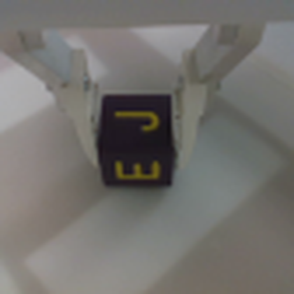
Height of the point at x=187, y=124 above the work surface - 3.7 cm
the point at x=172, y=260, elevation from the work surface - 0.0 cm
